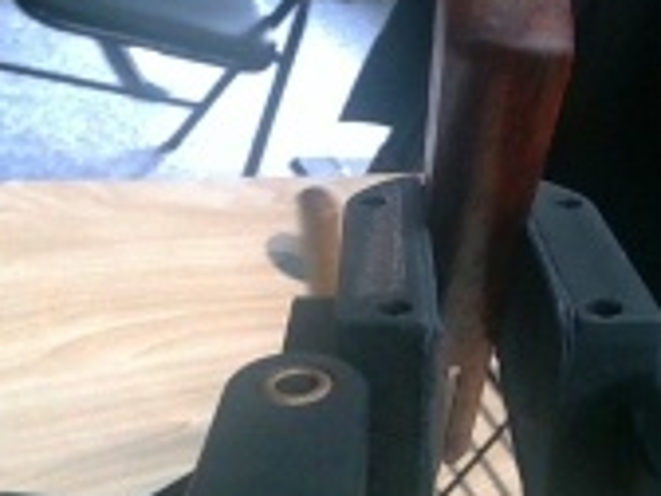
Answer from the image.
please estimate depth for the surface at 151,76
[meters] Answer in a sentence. Seen from the camera, the surface at 151,76 lies at a depth of 1.82 meters.
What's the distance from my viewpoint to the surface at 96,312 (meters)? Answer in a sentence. From the viewpoint of this photo, the surface at 96,312 is 0.47 meters away.
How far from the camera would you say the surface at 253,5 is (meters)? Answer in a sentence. The distance from the camera to the surface at 253,5 is 1.30 meters.
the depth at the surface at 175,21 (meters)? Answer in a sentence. Seen from the camera, the surface at 175,21 lies at a depth of 1.16 meters.
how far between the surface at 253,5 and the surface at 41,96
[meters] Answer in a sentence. The direct distance between the surface at 253,5 and the surface at 41,96 works out to 0.53 meters.
